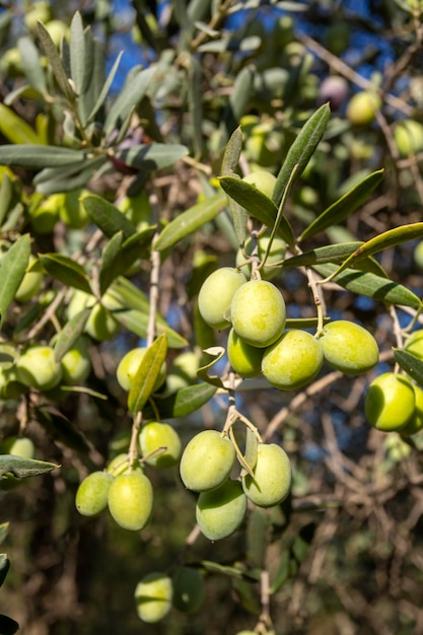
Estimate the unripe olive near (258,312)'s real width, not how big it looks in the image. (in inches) 0.7 in.
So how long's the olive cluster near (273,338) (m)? 0.065 m.
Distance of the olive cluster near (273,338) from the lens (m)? 0.313 m.
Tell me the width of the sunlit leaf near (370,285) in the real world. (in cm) 0.9 cm.
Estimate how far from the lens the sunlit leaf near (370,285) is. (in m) 0.343 m.
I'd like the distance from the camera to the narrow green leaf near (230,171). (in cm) 33.5 cm.
